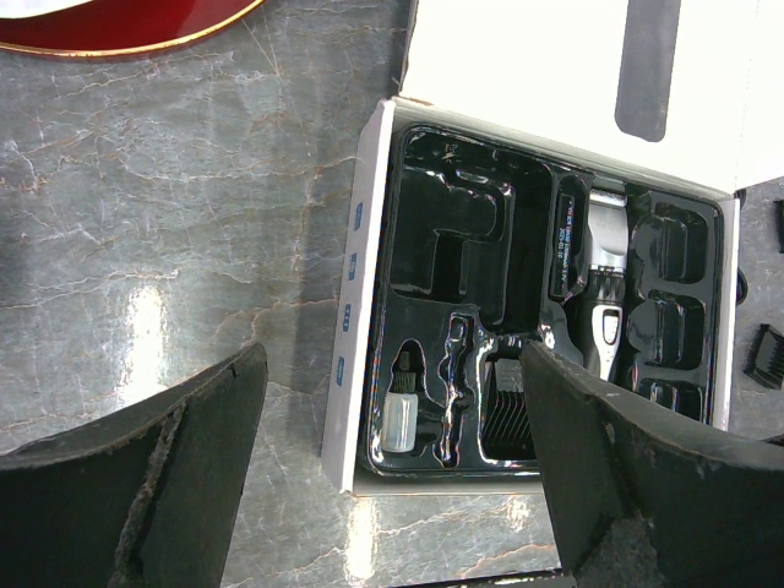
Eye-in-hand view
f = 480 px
[request] An instruction says 'move ___ from the black-and-silver clipper to reach the small bottle at (x=401, y=403)' in the camera's view. Which word would make it wrong, right or left?
[reply] Right.
[request] Does the left half of the photo contain less or more of the black-and-silver clipper than the right half?
[reply] Less.
[request] Scanning the photo bottom row first and moving up, which gets encountered earlier, the small bottle at (x=401, y=403) or the black-and-silver clipper?
[reply] The small bottle.
